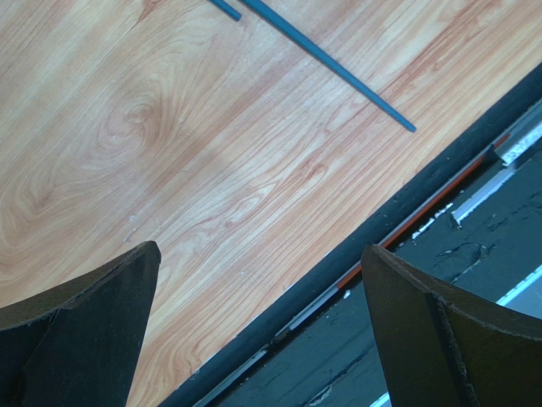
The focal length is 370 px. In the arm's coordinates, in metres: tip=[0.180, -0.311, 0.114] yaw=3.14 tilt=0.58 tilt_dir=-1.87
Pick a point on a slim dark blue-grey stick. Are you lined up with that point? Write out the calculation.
Slim dark blue-grey stick: at (280, 21)
Spot straight below the gripper: (232, 185)
Gap right in the picture ≈ 0.030 m
Gap up in the picture ≈ 0.100 m
Picture right, in the arm's axes = (cos(yaw), sin(yaw)) = (cos(3.14), sin(3.14)) = (-1.000, 0.002)
Picture up, in the arm's axes = (-sin(yaw), cos(yaw)) = (-0.002, -1.000)
Move = gap right * picture right + gap up * picture up = 0.030 * (-1.000, 0.002) + 0.100 * (-0.002, -1.000) = (-0.030, -0.100) m
Target = tip + move = (0.180, -0.311) + (-0.030, -0.100) = (0.150, -0.411) m
Distance to move = sqrt((-0.030)^2 + (-0.100)^2) = 0.104 m
Lined up (within 0.02 m)? 0.104 >= 0.02, so no
